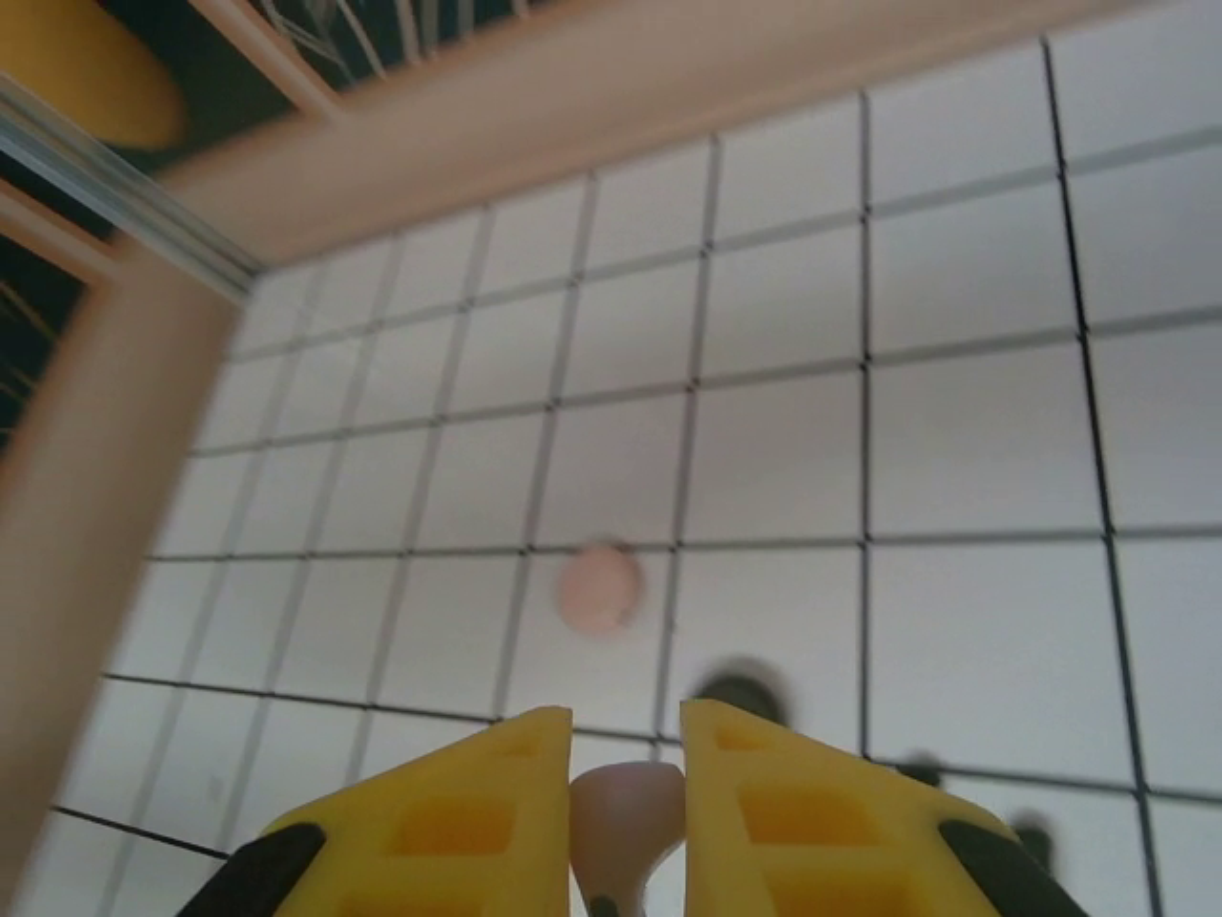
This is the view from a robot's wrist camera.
how wide the round pink case at pixel [596, 587] is? Roughly is fine.
about 5 cm
Checking: how far is the pink bud at pixel [625, 820] from the round pink case at pixel [596, 587]? Roughly is fine.
about 31 cm
From the camera's point of view, which is nearer: the pink bud at pixel [625, 820] or the round pink case at pixel [596, 587]?
the pink bud
